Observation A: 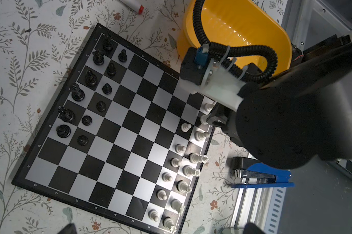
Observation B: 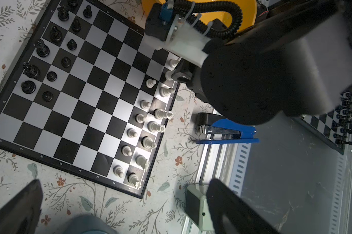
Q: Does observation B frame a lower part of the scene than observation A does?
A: Yes.
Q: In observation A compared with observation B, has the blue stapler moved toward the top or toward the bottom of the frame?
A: Toward the bottom.
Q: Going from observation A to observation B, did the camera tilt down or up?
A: Down.
